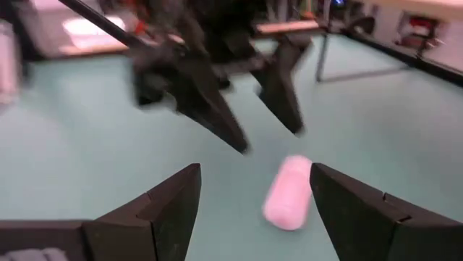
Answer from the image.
[request] the pink bottle at (285,207), width
Roughly is fine. Answer in a sentence.
[reply] The pink bottle at (285,207) has a width of 3 centimetres.
